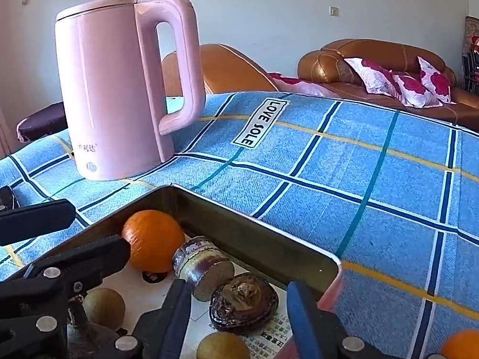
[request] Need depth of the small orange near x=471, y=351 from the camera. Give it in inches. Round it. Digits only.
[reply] 4
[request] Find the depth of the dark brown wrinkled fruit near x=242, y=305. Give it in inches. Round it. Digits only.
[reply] 6
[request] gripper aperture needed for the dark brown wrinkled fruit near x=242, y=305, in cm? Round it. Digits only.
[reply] 4
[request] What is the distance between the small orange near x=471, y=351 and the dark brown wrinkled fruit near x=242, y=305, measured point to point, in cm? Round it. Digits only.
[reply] 13
